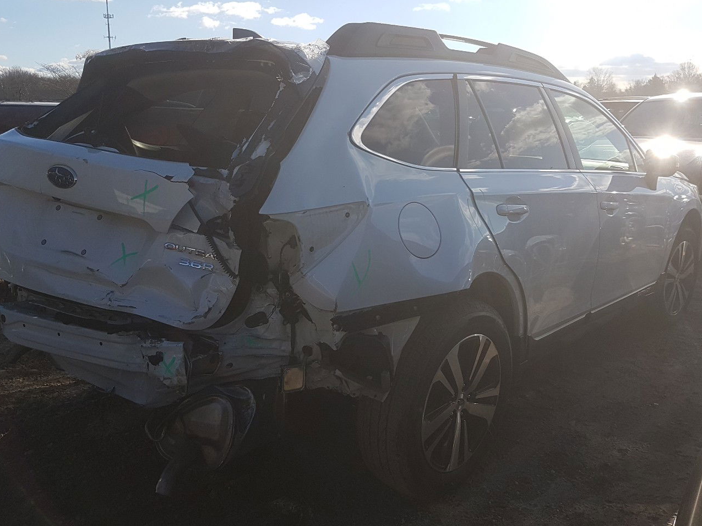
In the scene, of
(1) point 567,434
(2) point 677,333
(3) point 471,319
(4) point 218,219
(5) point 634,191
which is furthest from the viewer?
(2) point 677,333

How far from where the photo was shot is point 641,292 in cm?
458

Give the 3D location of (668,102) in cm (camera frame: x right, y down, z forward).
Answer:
(409, -208, 874)

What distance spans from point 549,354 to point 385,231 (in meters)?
1.61

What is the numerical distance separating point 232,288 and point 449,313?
0.92 meters

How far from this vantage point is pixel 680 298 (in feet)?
17.5

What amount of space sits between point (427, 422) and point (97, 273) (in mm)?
1387

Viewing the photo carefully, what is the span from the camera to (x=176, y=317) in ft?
7.62

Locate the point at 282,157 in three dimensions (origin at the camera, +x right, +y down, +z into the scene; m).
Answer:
(-0.24, -0.36, 2.34)

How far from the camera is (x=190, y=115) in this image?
3.38 metres

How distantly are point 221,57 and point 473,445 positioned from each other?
1.97m

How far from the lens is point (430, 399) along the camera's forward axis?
2.72 meters

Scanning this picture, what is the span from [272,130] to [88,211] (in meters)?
0.77

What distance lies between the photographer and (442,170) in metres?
2.84

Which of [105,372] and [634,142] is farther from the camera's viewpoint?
[634,142]

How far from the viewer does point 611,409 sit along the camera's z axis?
388 centimetres

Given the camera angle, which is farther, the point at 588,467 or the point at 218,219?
the point at 588,467

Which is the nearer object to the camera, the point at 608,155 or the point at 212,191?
the point at 212,191

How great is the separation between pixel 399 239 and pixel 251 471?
1.33 metres

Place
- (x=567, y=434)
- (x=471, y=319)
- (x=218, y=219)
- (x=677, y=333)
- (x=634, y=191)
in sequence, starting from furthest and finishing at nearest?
(x=677, y=333) → (x=634, y=191) → (x=567, y=434) → (x=471, y=319) → (x=218, y=219)

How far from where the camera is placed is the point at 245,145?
2.37 metres

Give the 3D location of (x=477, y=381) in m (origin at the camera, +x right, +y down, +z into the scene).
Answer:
(0.55, 0.51, 2.97)

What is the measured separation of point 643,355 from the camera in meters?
4.76
